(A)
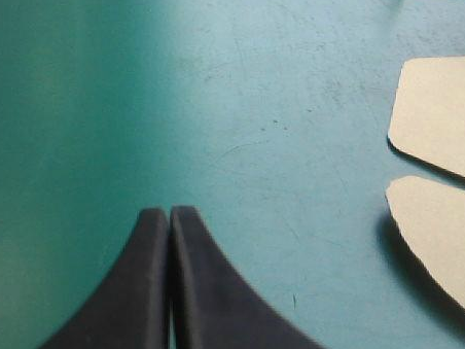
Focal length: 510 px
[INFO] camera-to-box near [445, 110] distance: 15.2 inches
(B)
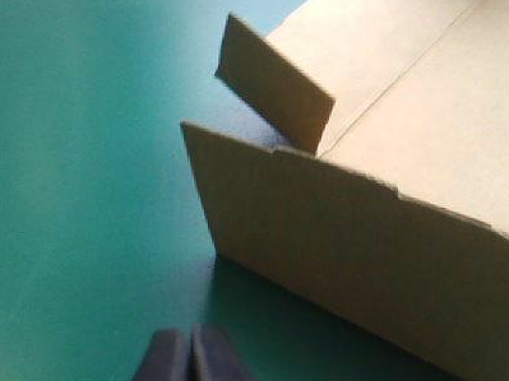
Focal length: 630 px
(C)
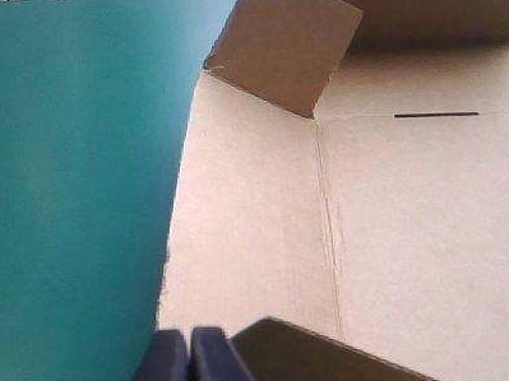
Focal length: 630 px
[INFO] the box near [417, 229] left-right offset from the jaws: 5.6 inches to the right
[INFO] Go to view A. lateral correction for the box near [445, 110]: right
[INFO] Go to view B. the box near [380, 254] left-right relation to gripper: right
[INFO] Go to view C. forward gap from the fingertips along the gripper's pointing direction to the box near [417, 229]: 9.9 inches
